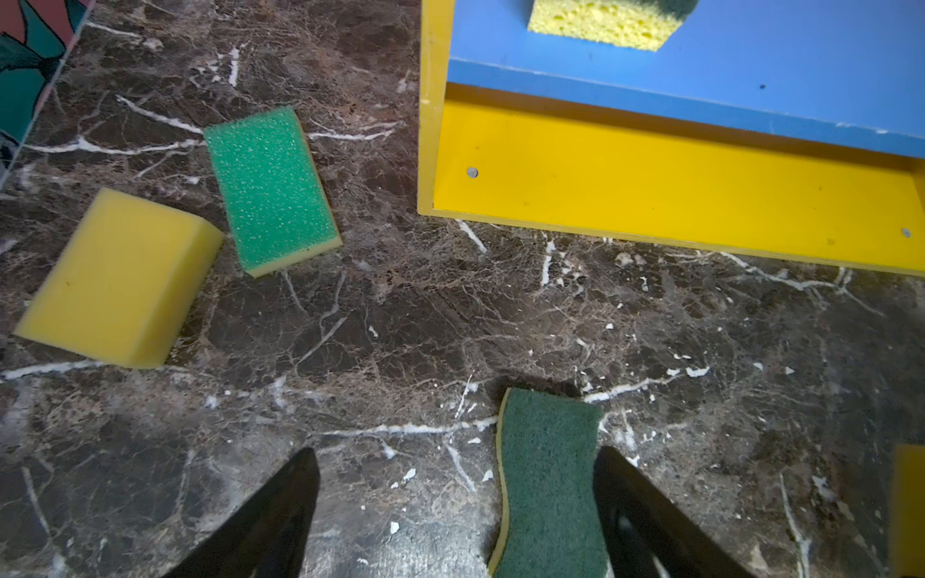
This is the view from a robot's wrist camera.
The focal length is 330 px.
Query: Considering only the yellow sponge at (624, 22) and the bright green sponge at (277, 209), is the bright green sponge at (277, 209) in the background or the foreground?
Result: the background
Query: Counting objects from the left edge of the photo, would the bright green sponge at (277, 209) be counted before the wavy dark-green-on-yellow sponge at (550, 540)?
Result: yes
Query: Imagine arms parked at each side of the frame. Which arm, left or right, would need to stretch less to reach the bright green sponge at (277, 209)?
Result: left
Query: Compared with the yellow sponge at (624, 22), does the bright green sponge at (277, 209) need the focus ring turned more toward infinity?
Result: yes
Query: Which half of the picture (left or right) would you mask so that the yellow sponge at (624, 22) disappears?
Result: right
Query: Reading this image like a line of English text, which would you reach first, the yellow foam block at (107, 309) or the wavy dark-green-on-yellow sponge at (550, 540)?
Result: the yellow foam block
